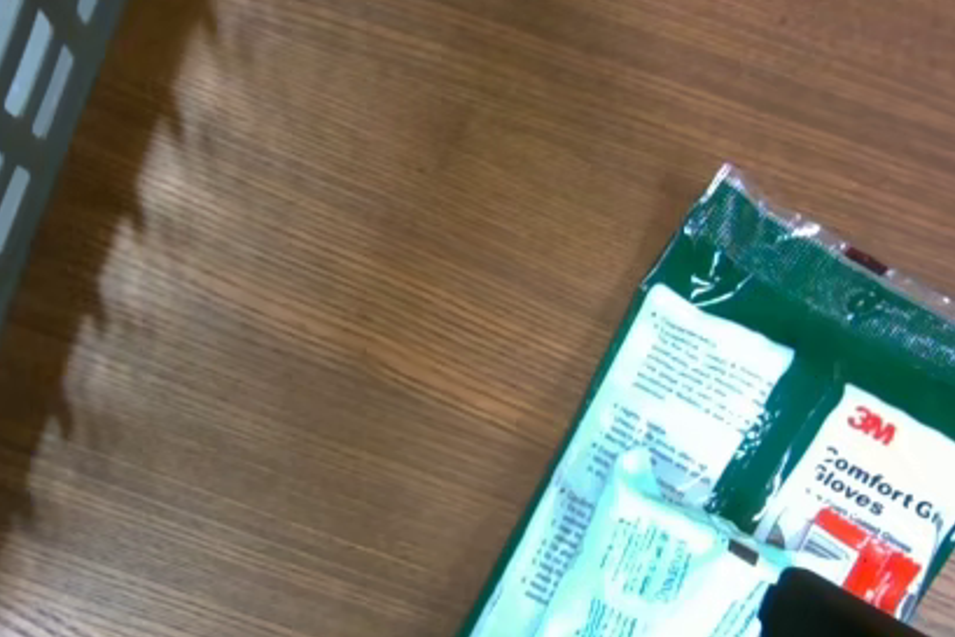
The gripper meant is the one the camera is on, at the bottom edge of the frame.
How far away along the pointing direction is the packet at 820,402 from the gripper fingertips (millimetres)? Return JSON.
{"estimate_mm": 149}
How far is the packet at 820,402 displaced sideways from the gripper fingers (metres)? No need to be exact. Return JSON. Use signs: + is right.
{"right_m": 0.15}
